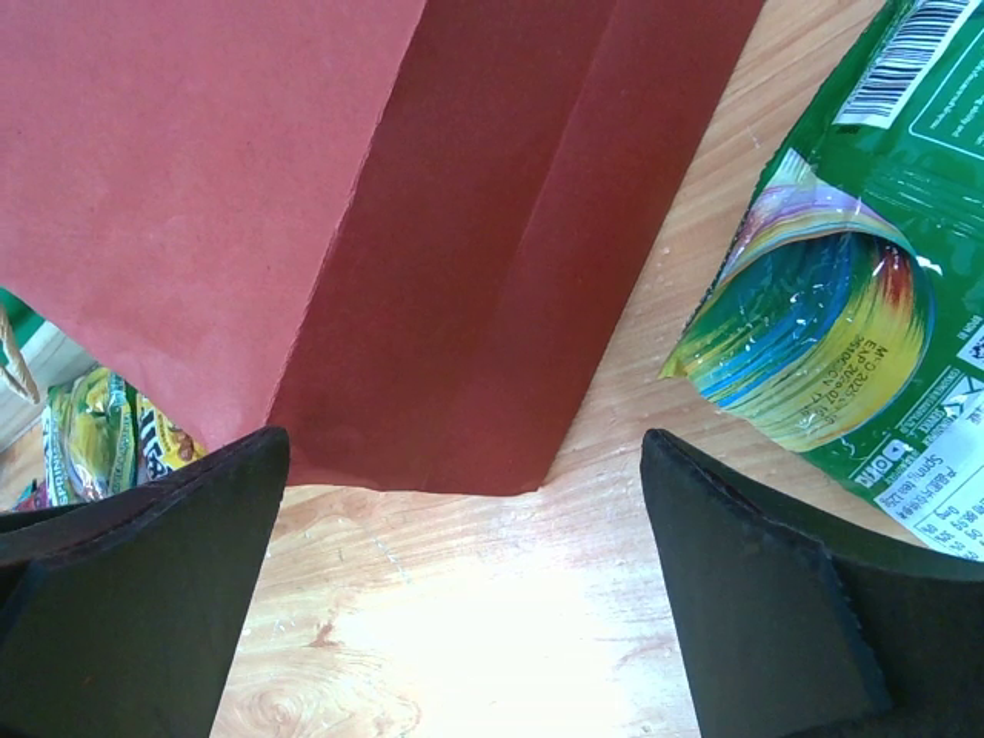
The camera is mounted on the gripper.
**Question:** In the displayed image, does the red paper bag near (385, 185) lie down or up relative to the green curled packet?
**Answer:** up

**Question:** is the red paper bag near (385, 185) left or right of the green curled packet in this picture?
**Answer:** left

